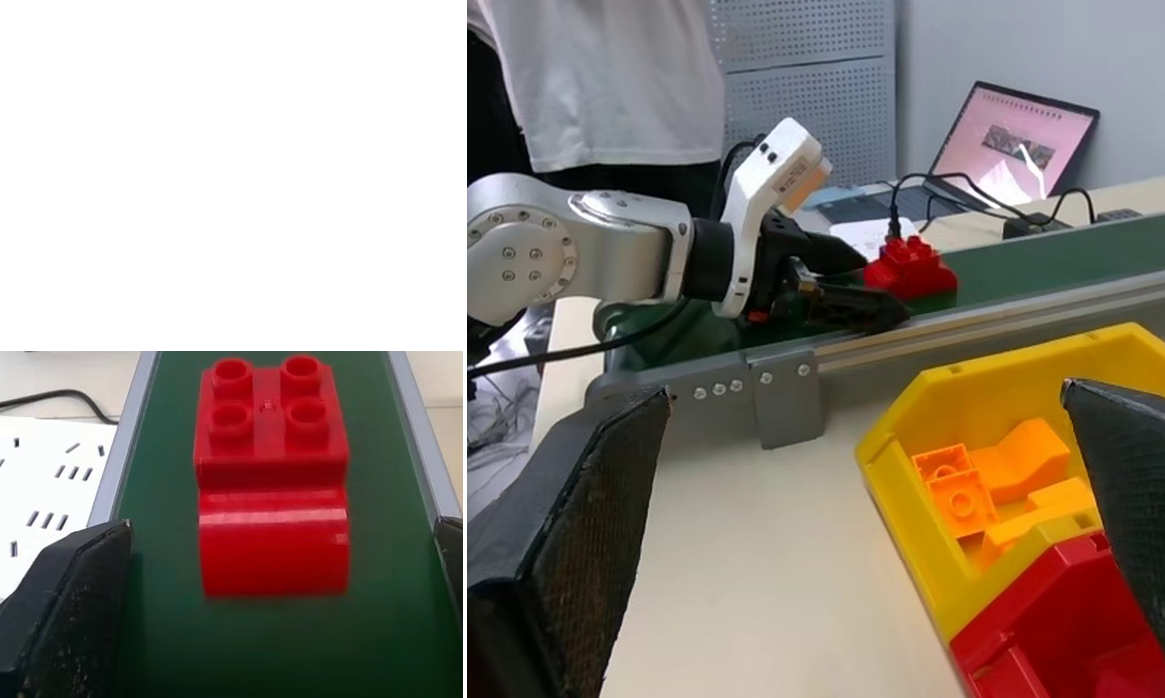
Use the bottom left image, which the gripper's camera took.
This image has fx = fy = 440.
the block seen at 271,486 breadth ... 32 mm
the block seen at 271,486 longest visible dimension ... 55 mm
